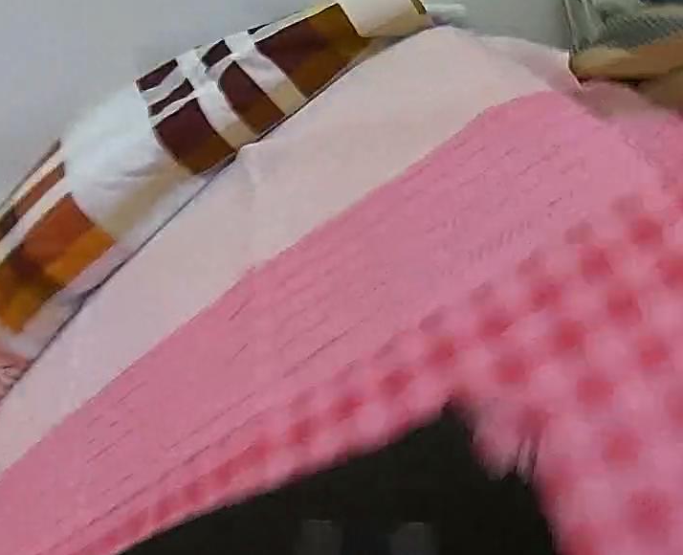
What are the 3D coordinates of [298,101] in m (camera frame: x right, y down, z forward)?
(-0.040, -0.168, 0.543)

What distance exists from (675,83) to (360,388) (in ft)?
0.96

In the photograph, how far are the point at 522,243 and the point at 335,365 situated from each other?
108mm

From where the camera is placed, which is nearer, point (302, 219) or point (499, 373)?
point (499, 373)

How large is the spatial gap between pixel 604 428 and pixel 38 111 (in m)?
0.67

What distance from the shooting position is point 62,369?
1.711 feet

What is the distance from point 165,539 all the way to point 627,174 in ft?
0.96

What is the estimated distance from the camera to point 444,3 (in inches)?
25.51

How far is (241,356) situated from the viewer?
0.34m

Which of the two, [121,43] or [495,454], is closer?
[495,454]

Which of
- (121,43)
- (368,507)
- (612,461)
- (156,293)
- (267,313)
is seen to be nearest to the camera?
(612,461)

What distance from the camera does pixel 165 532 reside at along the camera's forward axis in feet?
0.90

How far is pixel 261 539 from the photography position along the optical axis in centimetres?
23.8

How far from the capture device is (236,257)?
0.43 metres

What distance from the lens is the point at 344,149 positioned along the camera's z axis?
43.7 cm

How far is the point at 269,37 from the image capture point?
53.0 cm

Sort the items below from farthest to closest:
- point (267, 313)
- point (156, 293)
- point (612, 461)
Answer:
point (156, 293) > point (267, 313) > point (612, 461)

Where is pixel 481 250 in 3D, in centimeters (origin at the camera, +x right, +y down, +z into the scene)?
(6.7, -1.4, 28.0)

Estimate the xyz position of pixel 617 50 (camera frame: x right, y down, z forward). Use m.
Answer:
(0.203, -0.181, 0.389)

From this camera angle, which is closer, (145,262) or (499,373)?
(499,373)

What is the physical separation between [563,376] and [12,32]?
687 mm

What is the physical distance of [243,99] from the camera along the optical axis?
53.5cm

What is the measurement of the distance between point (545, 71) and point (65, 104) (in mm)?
514
